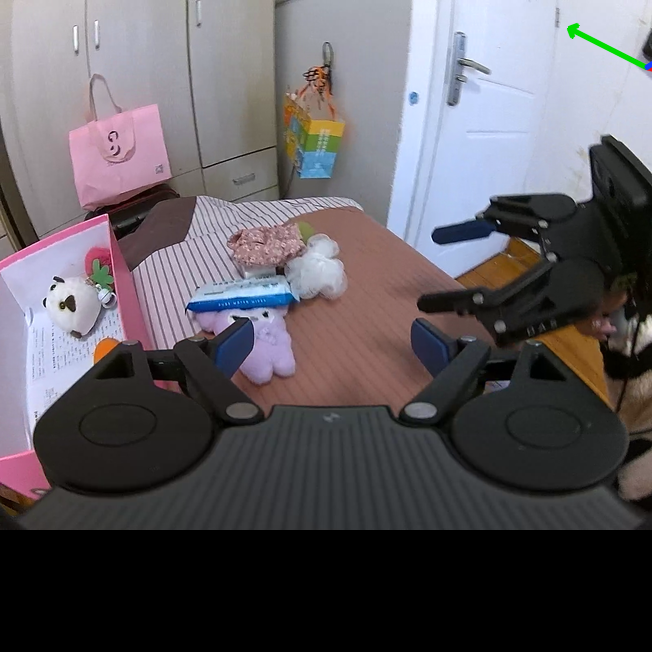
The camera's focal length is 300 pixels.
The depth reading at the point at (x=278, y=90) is 110.6 cm.
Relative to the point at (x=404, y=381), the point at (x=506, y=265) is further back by 119.4 cm.
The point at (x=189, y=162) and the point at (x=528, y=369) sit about 115.8 cm from each other.
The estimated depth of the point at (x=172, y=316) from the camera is 33.0 cm.
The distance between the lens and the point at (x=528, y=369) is 6.9 cm.
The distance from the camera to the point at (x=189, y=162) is 100.8 cm.
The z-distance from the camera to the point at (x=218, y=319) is 29.2 cm.
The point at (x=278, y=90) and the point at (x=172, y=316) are 106.8 cm apart.
